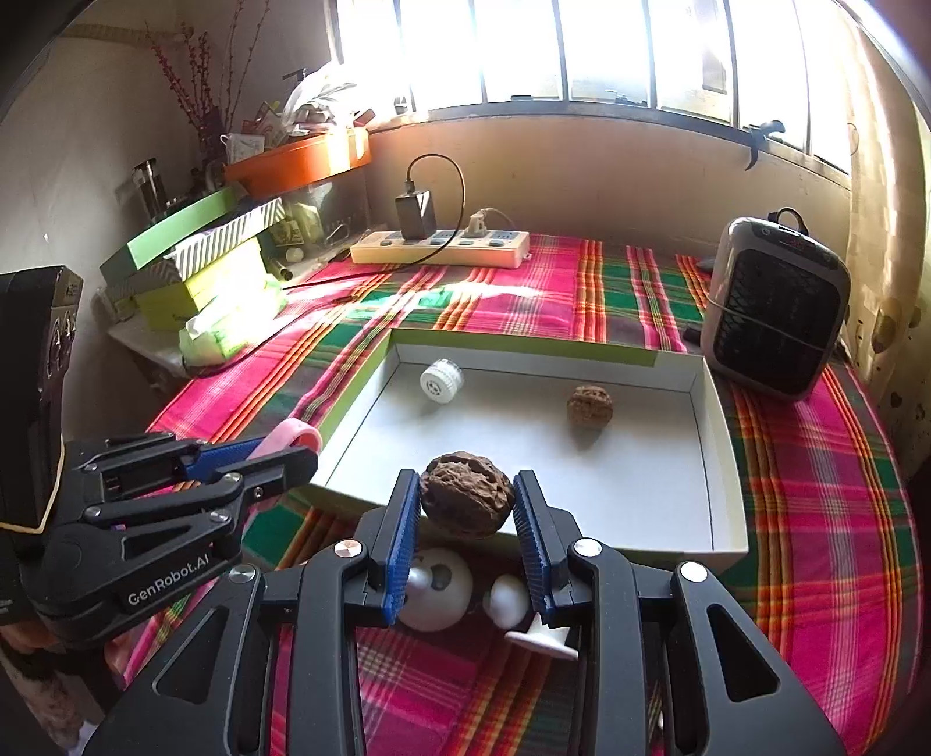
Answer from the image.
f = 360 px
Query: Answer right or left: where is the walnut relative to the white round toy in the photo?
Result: Right
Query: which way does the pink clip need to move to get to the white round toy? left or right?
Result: Right
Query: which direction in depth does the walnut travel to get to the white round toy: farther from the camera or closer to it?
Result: Closer
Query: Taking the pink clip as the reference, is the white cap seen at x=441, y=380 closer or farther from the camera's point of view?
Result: Farther
